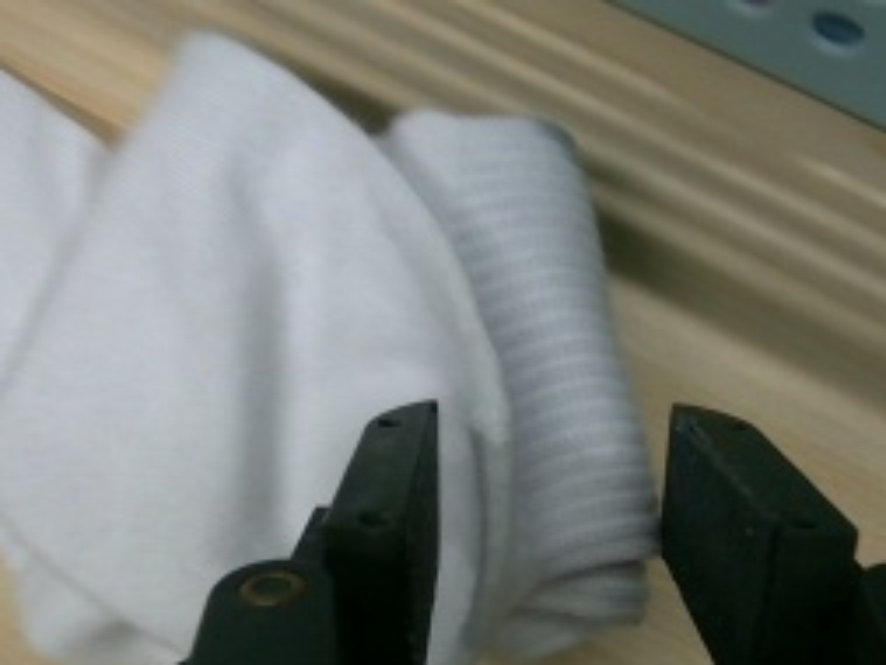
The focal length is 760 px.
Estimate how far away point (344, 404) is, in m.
0.121
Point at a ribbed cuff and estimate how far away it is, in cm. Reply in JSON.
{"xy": [555, 390], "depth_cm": 11.3}
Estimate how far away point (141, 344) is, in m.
0.128
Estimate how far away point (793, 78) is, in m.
0.135
